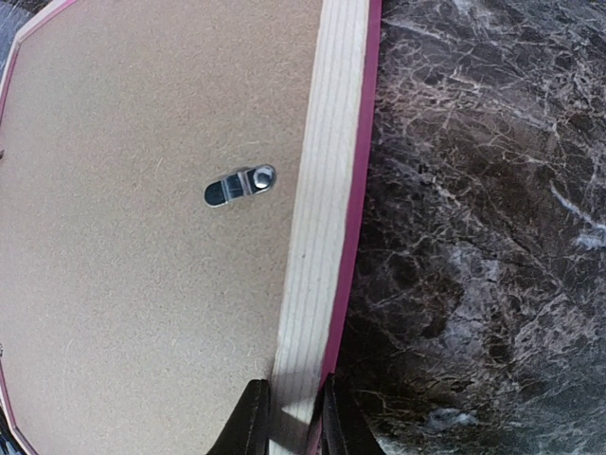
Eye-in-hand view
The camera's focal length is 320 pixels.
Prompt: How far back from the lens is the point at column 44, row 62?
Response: Roughly 16.5 centimetres

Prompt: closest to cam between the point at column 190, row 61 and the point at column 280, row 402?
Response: The point at column 280, row 402

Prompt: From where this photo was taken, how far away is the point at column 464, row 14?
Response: Roughly 8.2 centimetres

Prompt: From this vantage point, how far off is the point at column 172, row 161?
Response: Roughly 11.5 centimetres

